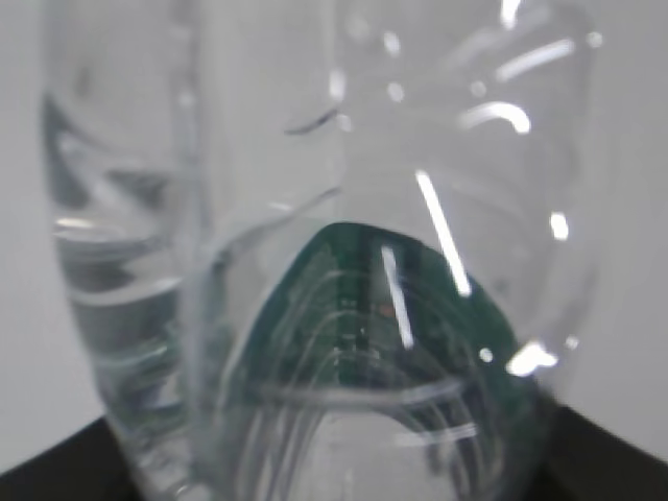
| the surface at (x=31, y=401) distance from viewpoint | 15.2 centimeters |
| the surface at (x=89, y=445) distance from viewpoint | 7.1 centimeters |
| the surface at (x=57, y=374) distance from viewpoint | 16.4 centimeters |
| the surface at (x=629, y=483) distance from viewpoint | 6.0 centimeters |
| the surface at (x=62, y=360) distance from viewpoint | 16.6 centimeters |
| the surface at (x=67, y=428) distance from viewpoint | 17.0 centimeters |
